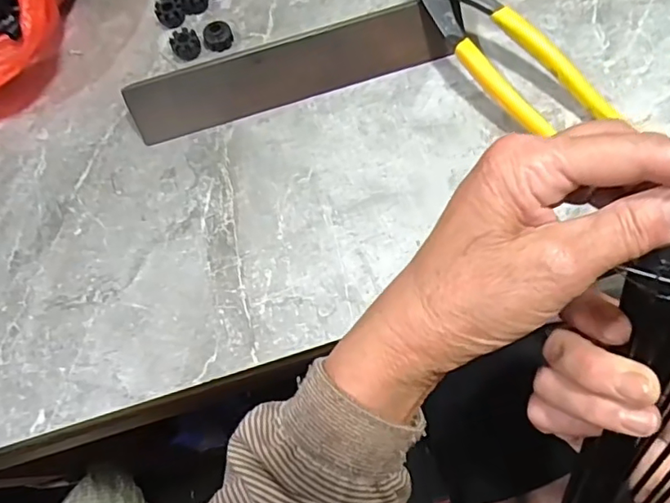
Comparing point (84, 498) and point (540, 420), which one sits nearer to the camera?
point (540, 420)

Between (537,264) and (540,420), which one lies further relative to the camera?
(540,420)

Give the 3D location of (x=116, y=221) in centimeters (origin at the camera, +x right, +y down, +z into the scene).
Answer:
(-13.4, -1.8, 34.4)

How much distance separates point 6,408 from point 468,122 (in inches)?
12.36

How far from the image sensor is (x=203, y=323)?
315mm

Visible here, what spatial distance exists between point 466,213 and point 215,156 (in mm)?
195

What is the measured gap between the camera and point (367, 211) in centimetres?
33.3

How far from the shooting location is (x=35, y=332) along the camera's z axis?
1.057 feet

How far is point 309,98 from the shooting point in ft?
1.20

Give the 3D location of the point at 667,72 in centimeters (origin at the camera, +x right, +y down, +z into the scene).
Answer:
(20.9, -11.3, 35.3)

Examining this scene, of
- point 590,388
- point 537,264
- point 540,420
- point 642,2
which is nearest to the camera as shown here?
point 537,264

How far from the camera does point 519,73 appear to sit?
14.16 inches

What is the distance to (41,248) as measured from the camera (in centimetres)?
34.1

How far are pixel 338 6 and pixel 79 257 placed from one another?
0.24 meters

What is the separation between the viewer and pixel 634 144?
0.20 metres

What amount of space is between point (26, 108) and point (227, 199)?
162mm

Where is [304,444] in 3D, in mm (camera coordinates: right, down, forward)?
(-12, 76, 221)

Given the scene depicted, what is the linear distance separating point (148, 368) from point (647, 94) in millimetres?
341

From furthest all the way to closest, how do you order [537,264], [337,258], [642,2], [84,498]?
1. [84,498]
2. [642,2]
3. [337,258]
4. [537,264]

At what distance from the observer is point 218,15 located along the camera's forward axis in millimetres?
395

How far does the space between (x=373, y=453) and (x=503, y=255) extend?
0.09 m

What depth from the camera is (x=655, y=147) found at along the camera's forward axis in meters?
0.19

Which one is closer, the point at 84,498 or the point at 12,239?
the point at 12,239
